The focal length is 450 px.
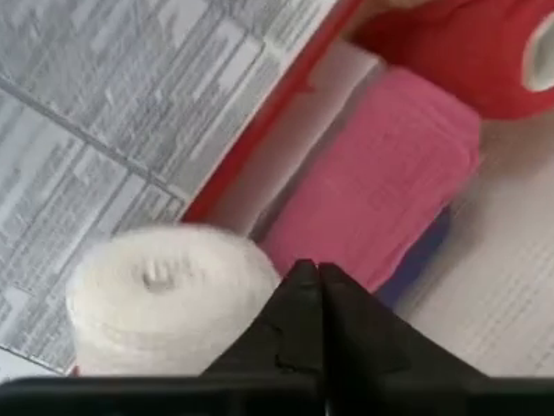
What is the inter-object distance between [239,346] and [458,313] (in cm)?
27.0

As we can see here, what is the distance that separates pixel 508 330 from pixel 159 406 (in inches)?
13.15

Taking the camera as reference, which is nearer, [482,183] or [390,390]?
[390,390]

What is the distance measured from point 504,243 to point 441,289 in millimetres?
51

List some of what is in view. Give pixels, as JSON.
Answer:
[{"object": "printed sheet", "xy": [41, 134]}, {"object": "white gauze roll", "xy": [166, 295]}, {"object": "red roll", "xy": [487, 43]}, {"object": "pink roll", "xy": [374, 175]}]

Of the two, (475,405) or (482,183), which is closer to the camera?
(475,405)

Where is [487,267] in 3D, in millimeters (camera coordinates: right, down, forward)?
(137, 39, 293)

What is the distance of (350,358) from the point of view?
7.2cm

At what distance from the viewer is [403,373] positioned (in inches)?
2.30

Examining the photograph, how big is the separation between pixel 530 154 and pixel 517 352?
0.145 meters

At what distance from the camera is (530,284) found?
30.5 centimetres

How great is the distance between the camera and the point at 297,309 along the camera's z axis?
79mm

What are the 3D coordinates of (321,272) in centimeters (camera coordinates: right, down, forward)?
(1.0, 1.4, 9.9)

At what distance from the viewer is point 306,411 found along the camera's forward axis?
0.035 metres

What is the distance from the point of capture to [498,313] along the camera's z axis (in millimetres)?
307

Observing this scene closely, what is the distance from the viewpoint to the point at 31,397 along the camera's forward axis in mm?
34

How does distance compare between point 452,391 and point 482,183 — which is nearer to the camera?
point 452,391

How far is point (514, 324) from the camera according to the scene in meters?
0.313
